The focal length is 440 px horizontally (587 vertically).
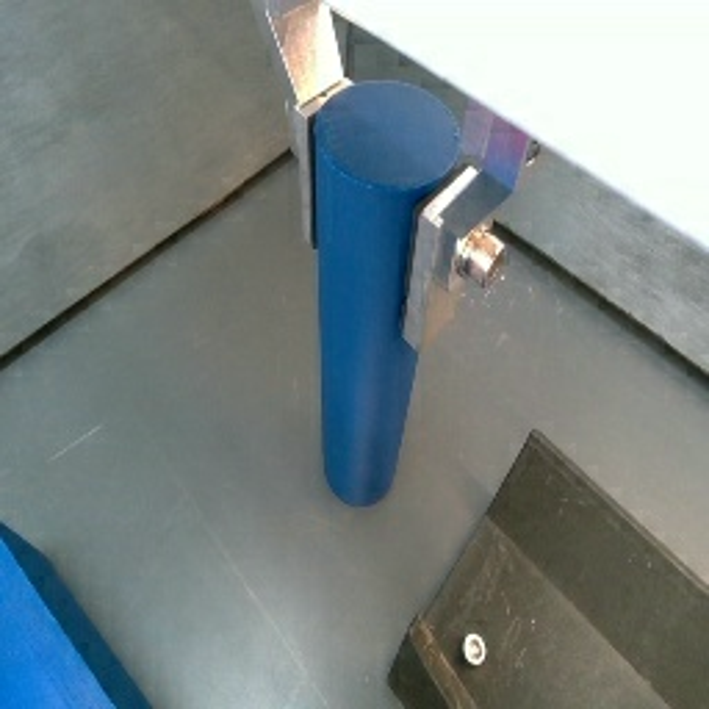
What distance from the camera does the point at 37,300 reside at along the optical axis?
0.27 metres

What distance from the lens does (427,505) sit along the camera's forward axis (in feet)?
0.75

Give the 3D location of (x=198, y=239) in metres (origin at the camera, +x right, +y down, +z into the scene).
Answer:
(-0.109, -0.065, 0.319)

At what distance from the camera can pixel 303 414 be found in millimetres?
252

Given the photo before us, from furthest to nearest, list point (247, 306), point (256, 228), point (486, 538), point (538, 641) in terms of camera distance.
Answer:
1. point (256, 228)
2. point (247, 306)
3. point (486, 538)
4. point (538, 641)

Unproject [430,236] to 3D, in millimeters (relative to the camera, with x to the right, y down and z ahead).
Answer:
(22, -24, 113)

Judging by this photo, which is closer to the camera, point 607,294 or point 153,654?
point 153,654

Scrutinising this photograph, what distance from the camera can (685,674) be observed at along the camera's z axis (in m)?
0.18

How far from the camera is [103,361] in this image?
26.7 cm

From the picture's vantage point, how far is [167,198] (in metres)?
0.31

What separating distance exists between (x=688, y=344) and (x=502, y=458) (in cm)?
13.1

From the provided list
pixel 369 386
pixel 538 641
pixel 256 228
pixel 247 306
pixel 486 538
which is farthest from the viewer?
pixel 256 228

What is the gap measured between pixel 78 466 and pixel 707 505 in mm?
339

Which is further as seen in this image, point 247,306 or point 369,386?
point 247,306

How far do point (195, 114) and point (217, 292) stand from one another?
10.4 centimetres

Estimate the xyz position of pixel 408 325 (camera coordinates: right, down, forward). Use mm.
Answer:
(20, -8, 140)

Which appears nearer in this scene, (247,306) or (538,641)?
(538,641)

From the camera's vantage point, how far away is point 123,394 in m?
0.26

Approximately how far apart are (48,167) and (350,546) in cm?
25.2

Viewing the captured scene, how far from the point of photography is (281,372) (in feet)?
0.87

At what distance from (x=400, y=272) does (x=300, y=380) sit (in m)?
0.14

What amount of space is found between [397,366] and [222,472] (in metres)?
0.12

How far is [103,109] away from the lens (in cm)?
28.3
